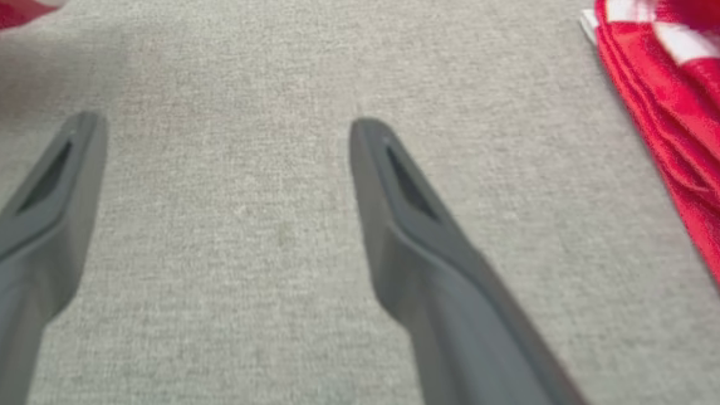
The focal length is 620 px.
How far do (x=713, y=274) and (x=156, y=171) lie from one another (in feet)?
0.550

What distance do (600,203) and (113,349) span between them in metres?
0.149

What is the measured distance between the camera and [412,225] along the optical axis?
0.293 ft

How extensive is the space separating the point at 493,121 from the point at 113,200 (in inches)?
5.32

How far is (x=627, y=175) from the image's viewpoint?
0.689ft

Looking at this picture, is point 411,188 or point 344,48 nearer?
point 411,188

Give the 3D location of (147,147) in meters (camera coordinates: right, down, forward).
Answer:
(-0.078, -0.019, 0.219)

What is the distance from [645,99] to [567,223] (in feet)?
0.185

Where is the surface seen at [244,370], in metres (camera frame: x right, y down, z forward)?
(-0.031, 0.044, 0.169)

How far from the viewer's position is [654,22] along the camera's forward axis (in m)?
0.234

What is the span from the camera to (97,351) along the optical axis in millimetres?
171

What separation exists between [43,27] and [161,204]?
0.152 m

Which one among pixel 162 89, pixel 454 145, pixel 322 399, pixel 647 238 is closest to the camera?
pixel 322 399

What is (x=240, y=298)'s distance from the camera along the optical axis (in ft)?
0.595

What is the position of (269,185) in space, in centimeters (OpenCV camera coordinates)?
(-3.0, -0.6, 20.7)

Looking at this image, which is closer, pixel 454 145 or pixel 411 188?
pixel 411 188

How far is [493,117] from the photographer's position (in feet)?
0.747

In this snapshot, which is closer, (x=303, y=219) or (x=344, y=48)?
(x=303, y=219)

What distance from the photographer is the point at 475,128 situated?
0.223 meters

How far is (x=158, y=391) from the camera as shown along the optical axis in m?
0.165

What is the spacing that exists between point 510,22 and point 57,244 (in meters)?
0.230

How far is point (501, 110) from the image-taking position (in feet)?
0.755

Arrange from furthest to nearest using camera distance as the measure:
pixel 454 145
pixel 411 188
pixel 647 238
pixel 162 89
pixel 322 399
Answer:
pixel 162 89 → pixel 454 145 → pixel 647 238 → pixel 322 399 → pixel 411 188
